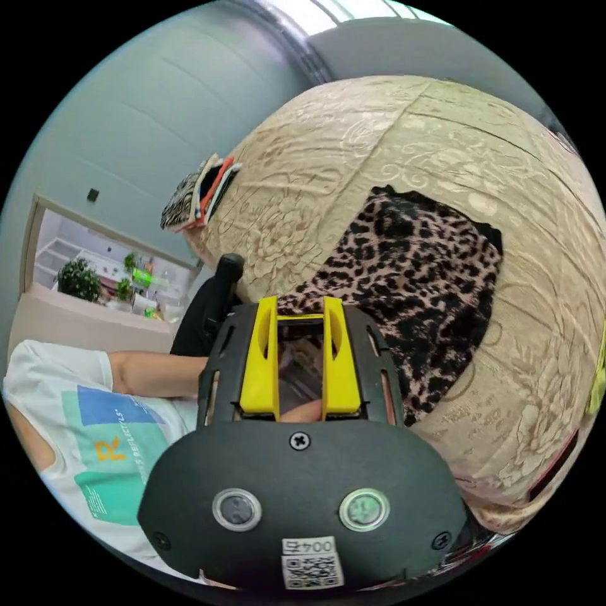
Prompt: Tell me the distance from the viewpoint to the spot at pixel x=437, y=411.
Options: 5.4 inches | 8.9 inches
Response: 8.9 inches

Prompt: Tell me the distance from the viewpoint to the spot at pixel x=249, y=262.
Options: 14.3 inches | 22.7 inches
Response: 22.7 inches

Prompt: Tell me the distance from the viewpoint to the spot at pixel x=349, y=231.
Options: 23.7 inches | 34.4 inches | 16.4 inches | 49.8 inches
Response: 16.4 inches

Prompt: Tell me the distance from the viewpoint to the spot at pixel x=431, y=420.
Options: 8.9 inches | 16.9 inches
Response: 8.9 inches

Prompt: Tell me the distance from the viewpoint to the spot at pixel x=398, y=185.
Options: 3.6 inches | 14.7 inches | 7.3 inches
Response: 14.7 inches

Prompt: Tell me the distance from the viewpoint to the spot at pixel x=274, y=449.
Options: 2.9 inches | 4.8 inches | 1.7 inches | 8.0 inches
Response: 1.7 inches

